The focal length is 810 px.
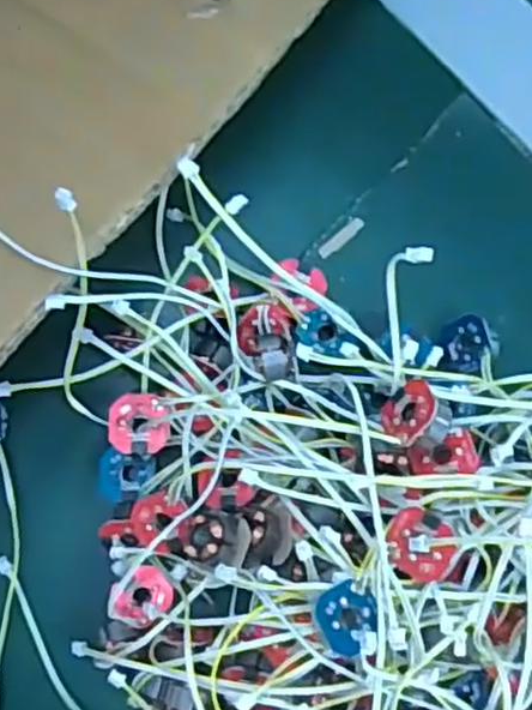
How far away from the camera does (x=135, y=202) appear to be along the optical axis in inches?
9.11

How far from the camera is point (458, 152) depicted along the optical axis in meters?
0.30

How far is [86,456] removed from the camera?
0.890ft

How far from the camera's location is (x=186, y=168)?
218 millimetres

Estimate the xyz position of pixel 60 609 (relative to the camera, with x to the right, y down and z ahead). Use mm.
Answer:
(-70, 87, 273)

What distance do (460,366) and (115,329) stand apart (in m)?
0.12

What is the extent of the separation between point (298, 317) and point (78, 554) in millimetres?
110

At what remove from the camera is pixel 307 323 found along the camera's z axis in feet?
0.92

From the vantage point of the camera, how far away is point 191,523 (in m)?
0.25

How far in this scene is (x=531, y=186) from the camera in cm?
30.5

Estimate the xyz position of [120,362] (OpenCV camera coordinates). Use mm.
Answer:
(-46, 3, 254)

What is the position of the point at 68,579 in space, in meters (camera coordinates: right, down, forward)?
(-0.067, 0.077, 0.273)

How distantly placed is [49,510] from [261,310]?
99 mm

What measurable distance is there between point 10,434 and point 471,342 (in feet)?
0.52

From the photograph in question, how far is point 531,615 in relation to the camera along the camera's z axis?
0.799 ft

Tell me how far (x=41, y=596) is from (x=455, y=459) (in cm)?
14.6

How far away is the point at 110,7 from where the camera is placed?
0.837ft
